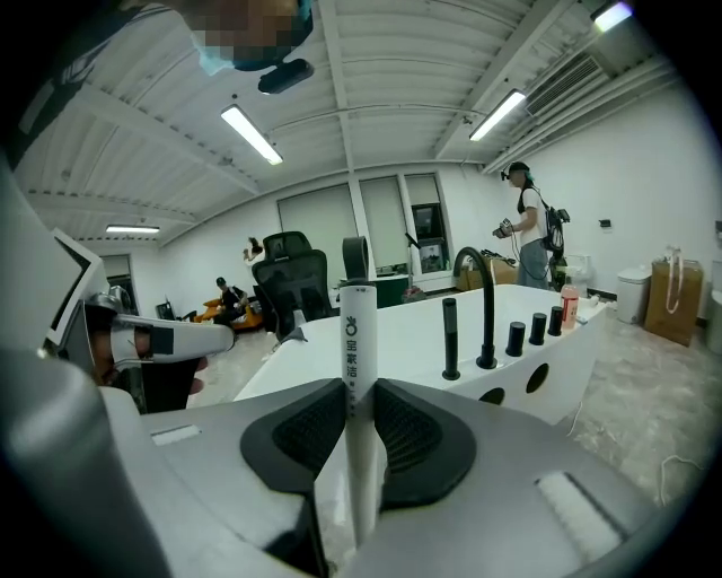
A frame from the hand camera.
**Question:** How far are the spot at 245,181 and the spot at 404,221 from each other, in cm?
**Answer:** 301.0 cm

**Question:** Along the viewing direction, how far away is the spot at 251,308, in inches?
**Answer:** 108.3 in

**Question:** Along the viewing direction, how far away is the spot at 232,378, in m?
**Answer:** 1.490 m

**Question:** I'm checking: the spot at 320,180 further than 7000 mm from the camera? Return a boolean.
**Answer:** False

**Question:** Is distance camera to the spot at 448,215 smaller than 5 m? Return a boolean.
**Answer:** True

